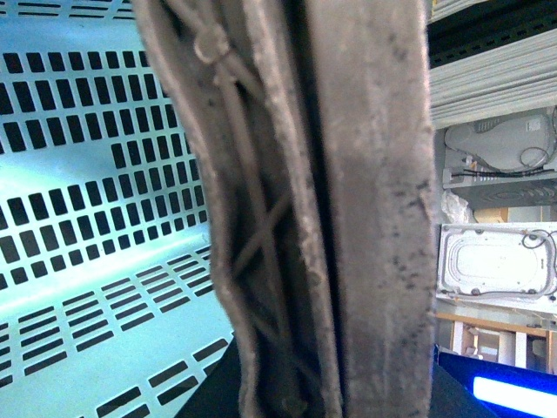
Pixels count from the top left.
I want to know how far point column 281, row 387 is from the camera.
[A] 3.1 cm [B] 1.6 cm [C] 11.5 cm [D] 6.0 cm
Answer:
D
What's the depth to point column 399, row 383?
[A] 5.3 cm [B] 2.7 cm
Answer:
A
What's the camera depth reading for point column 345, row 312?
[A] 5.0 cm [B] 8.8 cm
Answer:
A
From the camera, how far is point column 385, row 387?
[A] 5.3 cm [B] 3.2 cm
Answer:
A
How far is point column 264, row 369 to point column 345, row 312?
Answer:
2.2 cm.
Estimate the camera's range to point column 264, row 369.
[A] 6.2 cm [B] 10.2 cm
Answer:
A
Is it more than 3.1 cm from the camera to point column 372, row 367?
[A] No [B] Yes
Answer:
B
